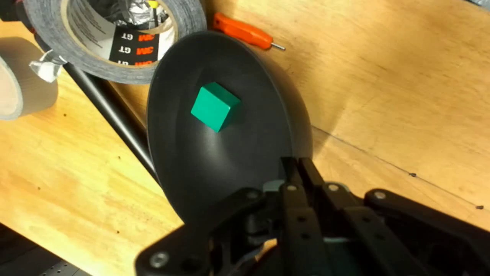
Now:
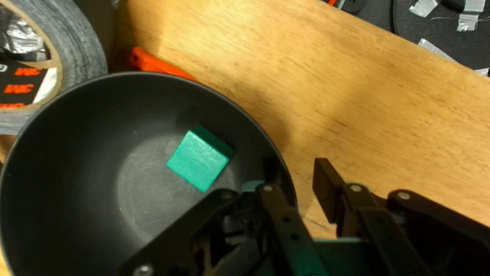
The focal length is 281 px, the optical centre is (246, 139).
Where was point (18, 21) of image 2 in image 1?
[136, 0]
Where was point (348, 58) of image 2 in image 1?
[391, 11]
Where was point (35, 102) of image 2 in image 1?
[159, 59]
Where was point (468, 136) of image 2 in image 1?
out of view
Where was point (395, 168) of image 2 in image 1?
[426, 104]
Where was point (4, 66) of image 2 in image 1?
[131, 35]
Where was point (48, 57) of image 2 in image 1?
[156, 25]
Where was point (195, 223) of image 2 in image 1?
on the gripper
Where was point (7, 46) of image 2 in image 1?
[130, 20]
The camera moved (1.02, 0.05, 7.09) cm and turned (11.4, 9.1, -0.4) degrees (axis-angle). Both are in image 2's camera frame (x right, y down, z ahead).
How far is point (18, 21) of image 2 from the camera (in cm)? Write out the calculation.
Match in image 1: (136, 0)
Lens distortion: small
Without the rotation = (136, 0) rotated by (-11.4, -9.1, 0.4) degrees = (92, 56)
Parallax in x = 92 − 18 = 74 px
Pixels from centre = 92 − 246 = -154 px
Depth = (focal length × move right − pixels from centre × move ahead) ÷ parallax = (281 × 1.02 − (-154) × 7.09) ÷ 74 = (286.62 − (-1091.86)) ÷ 74 = 1378.48 ÷ 74 = 18.6 cm
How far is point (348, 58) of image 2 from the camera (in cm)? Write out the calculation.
Match in image 1: (391, 11)
Lens distortion: small
Without the rotation = (391, 11) rotated by (-11.4, -9.1, 0.4) degrees = (332, 80)
Parallax in y = 80 − 58 = 22 px
Pixels from centre = 80 − 139 = -59 px
Depth = (focal length × move down − pixels from centre × move ahead) ÷ parallax = (281 × 0.05 − (-59) × 7.09) ÷ 22 = (14.05 − (-418.31)) ÷ 22 = 432.36 ÷ 22 = 19.7 cm
